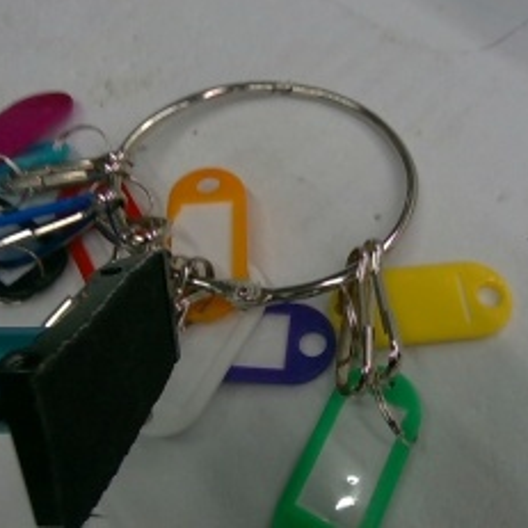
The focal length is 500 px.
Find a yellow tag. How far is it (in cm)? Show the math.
Pixel: (451, 298)
Edges: (393, 307), (511, 296)
Apparent span = √((511 − 393)² + (307 − 296)²) = 119 px
Real span ≈ 3.2 cm
Depth = focal length × real span / apparent span = 500 × 3.2 / 119 = 13.4 cm
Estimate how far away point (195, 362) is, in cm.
12.4
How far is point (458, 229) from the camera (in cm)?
14.4
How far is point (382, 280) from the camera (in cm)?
12.8
